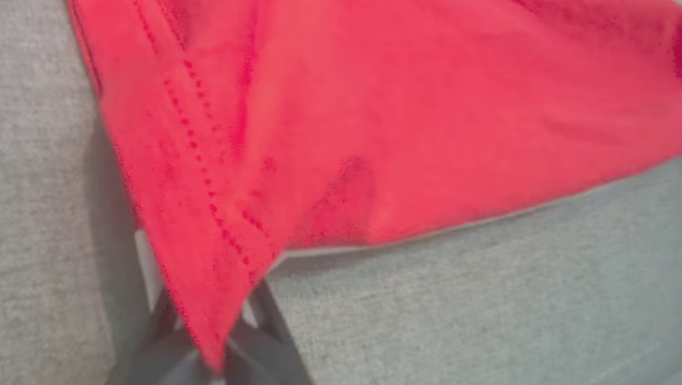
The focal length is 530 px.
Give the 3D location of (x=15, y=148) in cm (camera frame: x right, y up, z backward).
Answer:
(-5.9, 0.8, -8.7)

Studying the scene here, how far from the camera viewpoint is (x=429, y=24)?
6.48 inches

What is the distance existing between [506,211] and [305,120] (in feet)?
0.241

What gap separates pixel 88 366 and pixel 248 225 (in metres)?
0.038

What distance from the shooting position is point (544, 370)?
0.570ft

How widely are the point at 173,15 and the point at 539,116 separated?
118 millimetres

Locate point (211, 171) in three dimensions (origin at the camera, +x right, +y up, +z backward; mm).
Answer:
(-23, 4, -91)

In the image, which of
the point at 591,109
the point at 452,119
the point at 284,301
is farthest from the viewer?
the point at 591,109

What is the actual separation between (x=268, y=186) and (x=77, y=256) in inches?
1.48

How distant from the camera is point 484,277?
0.539ft

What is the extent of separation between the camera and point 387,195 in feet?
0.414

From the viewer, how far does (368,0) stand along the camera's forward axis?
0.500 ft

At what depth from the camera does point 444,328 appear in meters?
0.149

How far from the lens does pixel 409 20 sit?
16.0cm

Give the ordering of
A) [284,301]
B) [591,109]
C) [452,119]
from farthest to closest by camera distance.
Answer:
[591,109] > [452,119] > [284,301]

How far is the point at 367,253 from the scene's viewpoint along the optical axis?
0.137m

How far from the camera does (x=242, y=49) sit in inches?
4.38

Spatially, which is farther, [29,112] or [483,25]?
[483,25]

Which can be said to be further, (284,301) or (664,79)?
(664,79)

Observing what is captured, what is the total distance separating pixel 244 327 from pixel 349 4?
3.88 inches

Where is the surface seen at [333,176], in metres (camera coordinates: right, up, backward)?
(-0.002, 0.003, -0.114)

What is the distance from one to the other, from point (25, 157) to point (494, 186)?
0.385ft

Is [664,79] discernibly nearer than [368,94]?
No
